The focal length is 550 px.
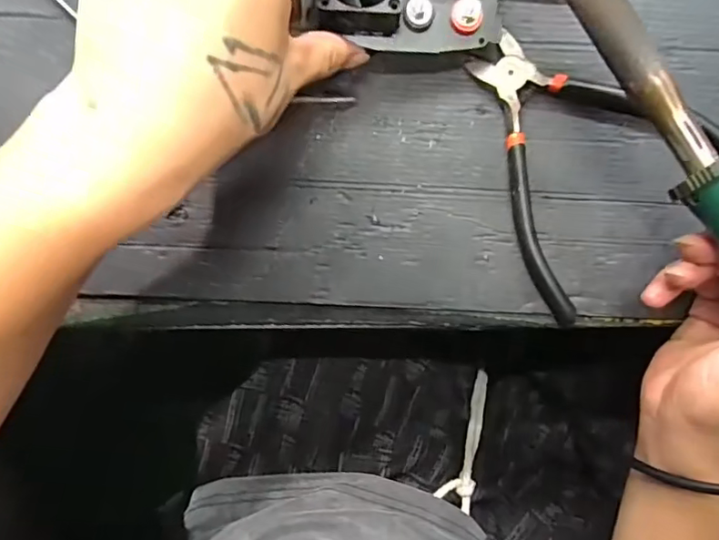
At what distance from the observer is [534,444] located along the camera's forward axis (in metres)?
0.432

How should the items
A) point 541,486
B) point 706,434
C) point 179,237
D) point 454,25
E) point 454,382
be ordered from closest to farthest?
point 706,434, point 454,25, point 179,237, point 541,486, point 454,382

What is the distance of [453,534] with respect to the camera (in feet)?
1.227

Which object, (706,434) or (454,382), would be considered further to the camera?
(454,382)

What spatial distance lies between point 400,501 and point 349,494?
0.122ft

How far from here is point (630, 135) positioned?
0.302 metres

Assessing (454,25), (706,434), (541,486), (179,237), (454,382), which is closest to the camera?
(706,434)

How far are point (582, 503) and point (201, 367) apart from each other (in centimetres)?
54.4

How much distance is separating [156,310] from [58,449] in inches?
19.25

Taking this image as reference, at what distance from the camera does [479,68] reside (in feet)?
1.016

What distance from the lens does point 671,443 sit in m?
0.257

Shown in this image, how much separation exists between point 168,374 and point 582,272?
618 millimetres

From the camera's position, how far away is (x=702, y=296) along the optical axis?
27.8cm

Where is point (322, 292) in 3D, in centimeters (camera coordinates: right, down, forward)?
(-1.9, 1.4, 31.7)

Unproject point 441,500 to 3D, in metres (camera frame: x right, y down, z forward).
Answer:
(0.062, 0.173, 0.393)

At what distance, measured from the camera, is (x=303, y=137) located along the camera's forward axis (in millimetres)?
322

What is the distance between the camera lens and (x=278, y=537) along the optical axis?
374 mm

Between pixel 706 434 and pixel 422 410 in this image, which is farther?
pixel 422 410

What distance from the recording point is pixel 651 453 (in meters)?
0.273

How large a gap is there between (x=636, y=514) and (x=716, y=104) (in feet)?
0.778

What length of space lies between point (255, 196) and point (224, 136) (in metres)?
0.091

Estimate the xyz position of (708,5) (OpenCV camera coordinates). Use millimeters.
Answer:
(191, -143, 301)

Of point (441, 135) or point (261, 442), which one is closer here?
point (441, 135)
